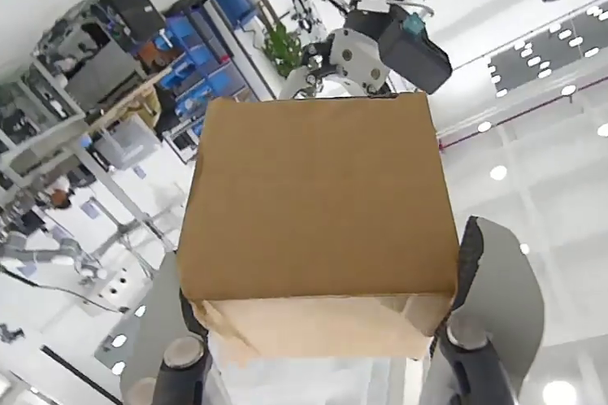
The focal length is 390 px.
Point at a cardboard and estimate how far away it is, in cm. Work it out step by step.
Location: (319, 242)
Endpoints: (183, 227), (453, 225)
Size in pixels = √((453 − 183)² + (227 − 225)²) = 270 px
Actual size ≈ 7.2 cm
Distance from the camera = focal length × actual size ÷ size in pixels = 390 × 7.2 ÷ 270 = 10.4 cm
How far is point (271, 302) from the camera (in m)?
0.100
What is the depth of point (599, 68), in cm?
577.8
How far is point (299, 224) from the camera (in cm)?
10.5
